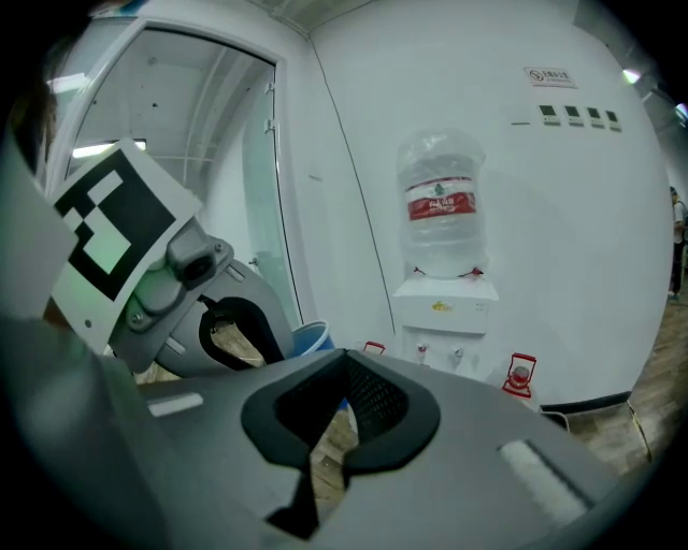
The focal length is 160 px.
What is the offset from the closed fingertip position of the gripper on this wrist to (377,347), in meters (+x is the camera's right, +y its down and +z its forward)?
(0.156, 0.309, 0.618)

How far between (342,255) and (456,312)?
0.631 m

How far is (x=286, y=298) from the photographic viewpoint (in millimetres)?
844

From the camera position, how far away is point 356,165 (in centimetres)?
72.5

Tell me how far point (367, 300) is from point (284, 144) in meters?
0.917

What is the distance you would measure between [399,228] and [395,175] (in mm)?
234

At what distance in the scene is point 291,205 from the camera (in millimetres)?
721

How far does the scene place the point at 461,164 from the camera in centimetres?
32.6

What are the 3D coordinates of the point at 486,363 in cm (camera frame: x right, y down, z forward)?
(40.3, 26.5, 34.4)

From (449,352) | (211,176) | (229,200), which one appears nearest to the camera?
(449,352)

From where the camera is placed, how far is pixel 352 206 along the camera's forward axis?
78.9 cm

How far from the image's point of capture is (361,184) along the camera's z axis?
732 millimetres

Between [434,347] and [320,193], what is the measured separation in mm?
891

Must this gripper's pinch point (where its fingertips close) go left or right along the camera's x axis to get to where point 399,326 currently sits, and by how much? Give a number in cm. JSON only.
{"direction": "right", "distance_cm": 17.5}

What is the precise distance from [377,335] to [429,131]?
0.905m

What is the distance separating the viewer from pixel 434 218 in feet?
1.272

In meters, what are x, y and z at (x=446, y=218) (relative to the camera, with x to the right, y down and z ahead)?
(0.258, -0.137, 0.370)

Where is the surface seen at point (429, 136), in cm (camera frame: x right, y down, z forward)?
(22.2, -36.1, 33.2)

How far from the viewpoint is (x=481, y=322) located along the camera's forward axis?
0.337 m

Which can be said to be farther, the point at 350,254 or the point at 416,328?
the point at 350,254

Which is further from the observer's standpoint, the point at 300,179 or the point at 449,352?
the point at 300,179

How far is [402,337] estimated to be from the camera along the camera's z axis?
492 mm

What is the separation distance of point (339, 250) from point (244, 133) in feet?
5.189

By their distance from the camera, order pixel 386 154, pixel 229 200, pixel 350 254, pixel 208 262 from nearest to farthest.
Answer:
pixel 208 262
pixel 386 154
pixel 350 254
pixel 229 200

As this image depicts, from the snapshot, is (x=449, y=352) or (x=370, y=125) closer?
(x=449, y=352)

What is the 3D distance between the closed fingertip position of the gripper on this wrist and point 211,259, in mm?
95

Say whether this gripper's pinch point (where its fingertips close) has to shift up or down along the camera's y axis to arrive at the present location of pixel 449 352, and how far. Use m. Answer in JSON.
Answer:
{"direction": "down", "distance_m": 0.203}
